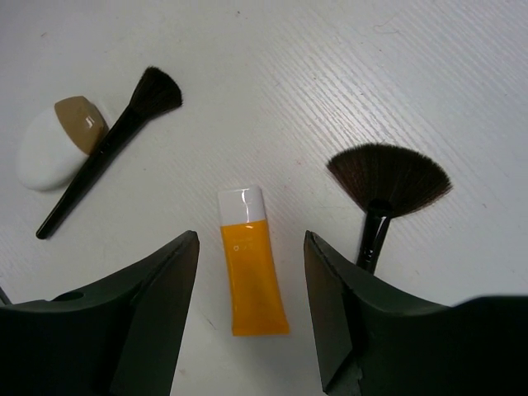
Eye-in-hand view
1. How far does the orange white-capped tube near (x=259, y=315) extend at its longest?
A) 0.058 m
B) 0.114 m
B)
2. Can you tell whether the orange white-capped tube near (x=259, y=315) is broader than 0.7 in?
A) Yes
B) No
A)
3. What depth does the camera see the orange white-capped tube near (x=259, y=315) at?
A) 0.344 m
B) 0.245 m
B)
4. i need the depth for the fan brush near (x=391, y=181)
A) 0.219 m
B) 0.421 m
A)
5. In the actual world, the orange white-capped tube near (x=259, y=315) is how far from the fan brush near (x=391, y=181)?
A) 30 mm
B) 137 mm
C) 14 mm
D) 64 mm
B)
